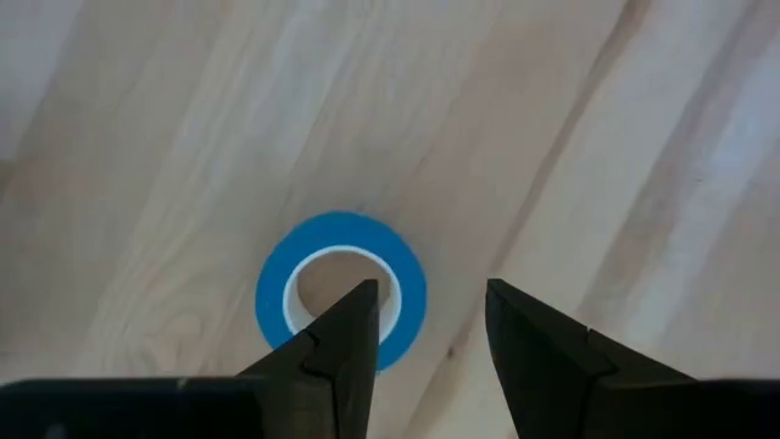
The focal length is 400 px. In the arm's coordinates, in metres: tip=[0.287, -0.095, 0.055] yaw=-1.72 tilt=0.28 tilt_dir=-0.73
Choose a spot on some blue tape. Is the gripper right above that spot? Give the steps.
Blue tape: at (332, 229)
Going straight down, the gripper lands at: (406, 265)
Error right in the image ≈ -0.026 m
Error up in the image ≈ 0.013 m
Image right, in the arm's axes = (cos(yaw), sin(yaw)) = (cos(-1.72), sin(-1.72)) = (-0.149, -0.989)
Image up, in the arm's axes = (-sin(yaw), cos(yaw)) = (0.989, -0.149)
Move = error right · image right + error up · image up = -0.026 · (-0.149, -0.989) + 0.013 · (0.989, -0.149) = (0.017, 0.024) m
Goal = tip + move = (0.287, -0.095) + (0.017, 0.024) = (0.304, -0.071) m
Distance to move = √(0.017² + 0.024²) = 0.029 m
Lined up (within 0.02 m)? 0.029 ≥ 0.02, so no
